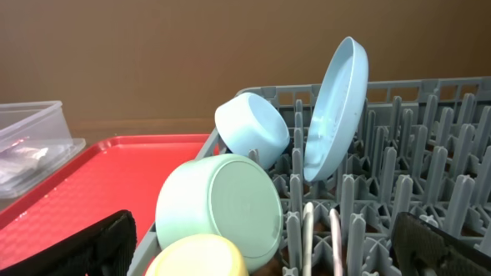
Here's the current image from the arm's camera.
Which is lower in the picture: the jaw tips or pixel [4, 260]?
pixel [4, 260]
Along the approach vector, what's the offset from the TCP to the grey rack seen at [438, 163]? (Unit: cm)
18.4
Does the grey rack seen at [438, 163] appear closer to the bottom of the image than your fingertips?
no
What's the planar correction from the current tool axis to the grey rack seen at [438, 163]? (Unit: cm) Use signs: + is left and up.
(-19.3, -9.2)
